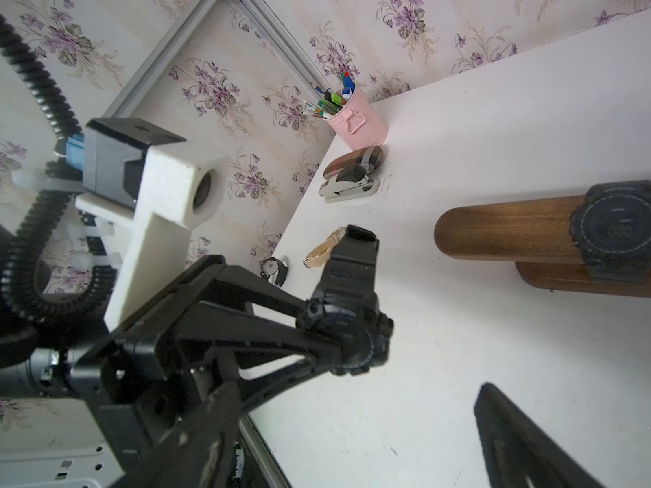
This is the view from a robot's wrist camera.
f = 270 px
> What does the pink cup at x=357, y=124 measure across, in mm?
108 millimeters.
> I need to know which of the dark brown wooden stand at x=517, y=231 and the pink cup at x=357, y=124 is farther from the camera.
The pink cup.
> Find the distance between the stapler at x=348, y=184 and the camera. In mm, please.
551 millimeters.
